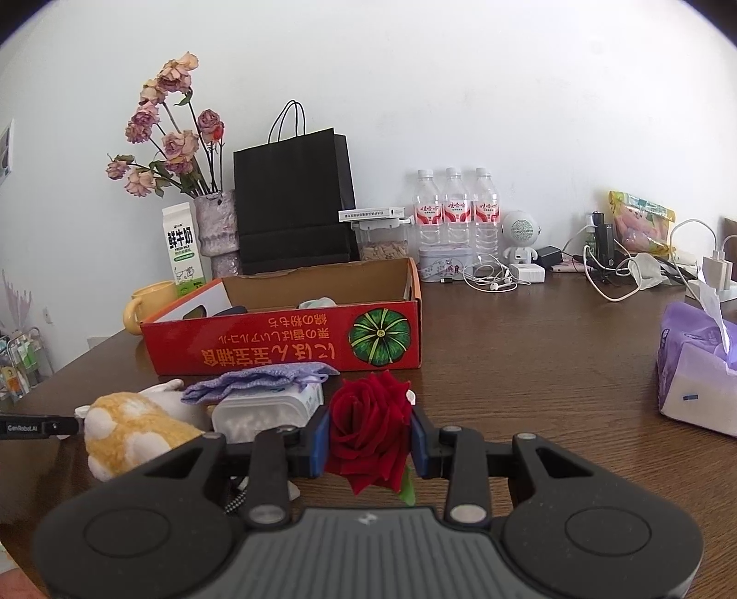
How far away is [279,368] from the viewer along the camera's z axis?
222mm

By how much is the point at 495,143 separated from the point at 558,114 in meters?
0.18

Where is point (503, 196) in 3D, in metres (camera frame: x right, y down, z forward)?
(0.301, -0.304, 0.685)

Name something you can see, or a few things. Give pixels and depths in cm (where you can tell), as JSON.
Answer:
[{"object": "purple tissue pack", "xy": [696, 369]}, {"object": "clear plastic container", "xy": [263, 415]}, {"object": "red rose", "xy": [369, 424], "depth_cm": 12.1}]

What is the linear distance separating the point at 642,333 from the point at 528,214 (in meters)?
0.40

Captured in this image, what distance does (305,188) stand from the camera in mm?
651

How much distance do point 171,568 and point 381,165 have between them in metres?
0.79

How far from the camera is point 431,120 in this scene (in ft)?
2.13

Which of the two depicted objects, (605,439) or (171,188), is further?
(171,188)

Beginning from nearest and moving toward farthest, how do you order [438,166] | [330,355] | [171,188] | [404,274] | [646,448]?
1. [646,448]
2. [330,355]
3. [404,274]
4. [438,166]
5. [171,188]

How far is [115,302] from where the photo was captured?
1.00 metres

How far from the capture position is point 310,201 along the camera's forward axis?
0.66 meters

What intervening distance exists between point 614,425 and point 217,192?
2.646 feet

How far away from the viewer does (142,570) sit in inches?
1.34

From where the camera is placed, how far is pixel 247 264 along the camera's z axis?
738 mm

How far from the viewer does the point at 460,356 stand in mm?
355

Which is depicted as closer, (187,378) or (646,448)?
(646,448)

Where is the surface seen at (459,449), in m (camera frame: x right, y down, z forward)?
(0.023, 0.030, 0.083)
